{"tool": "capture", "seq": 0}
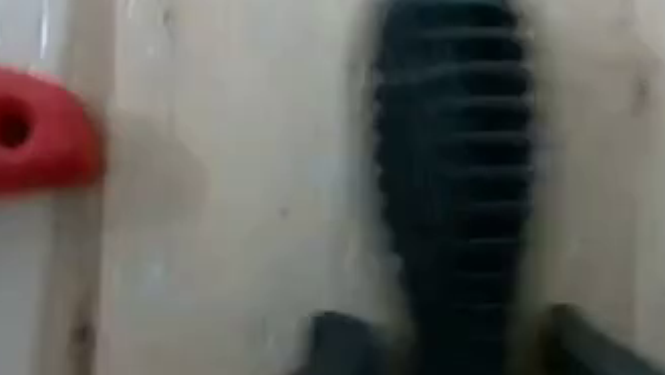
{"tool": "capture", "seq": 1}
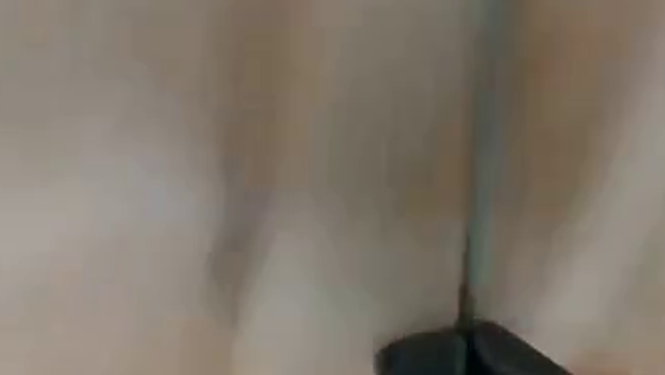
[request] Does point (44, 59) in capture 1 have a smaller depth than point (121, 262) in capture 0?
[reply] Yes
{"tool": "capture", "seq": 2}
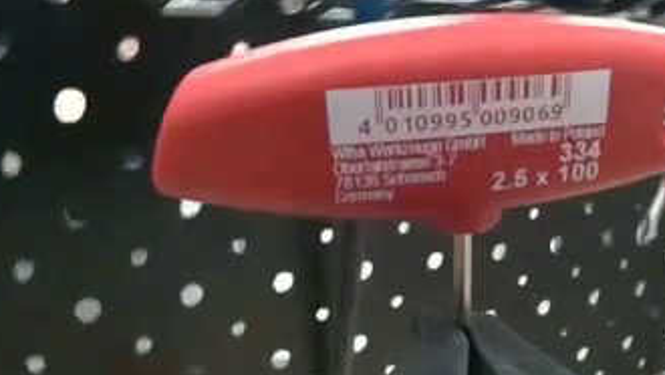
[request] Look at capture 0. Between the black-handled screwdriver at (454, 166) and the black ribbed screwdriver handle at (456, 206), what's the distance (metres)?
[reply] 0.005 m
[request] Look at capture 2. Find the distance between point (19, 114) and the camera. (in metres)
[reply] 0.150 m
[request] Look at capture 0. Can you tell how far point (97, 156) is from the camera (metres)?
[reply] 0.104 m
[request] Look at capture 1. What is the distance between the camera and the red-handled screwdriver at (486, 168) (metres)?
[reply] 0.089 m
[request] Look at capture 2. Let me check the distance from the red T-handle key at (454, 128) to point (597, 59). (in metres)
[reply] 0.021 m
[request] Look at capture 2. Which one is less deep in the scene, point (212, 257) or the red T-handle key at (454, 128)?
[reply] The red T-handle key at (454, 128)
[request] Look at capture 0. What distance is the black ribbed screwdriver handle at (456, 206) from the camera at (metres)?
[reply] 0.084 m
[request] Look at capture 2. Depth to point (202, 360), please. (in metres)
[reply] 0.184 m
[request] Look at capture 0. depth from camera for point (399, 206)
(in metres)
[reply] 0.089 m
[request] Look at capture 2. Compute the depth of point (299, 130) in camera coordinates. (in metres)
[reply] 0.082 m
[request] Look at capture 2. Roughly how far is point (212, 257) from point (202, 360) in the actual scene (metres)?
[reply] 0.030 m
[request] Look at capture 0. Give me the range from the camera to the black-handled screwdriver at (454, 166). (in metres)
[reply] 0.084 m
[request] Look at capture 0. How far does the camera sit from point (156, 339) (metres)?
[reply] 0.100 m
